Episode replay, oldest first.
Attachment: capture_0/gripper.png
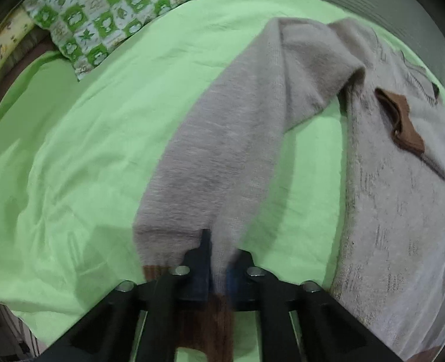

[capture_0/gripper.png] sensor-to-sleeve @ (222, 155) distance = 122 mm
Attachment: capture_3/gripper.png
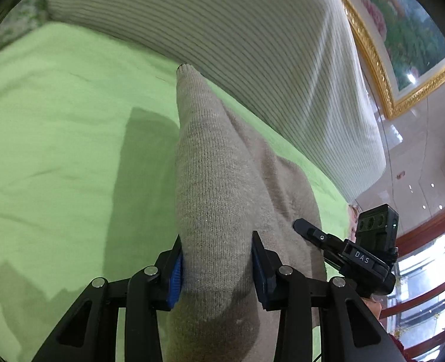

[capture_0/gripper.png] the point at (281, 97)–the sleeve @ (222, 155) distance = 66 mm
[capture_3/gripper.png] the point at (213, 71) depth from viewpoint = 307 mm
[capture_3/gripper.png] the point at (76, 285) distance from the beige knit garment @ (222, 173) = 166 mm
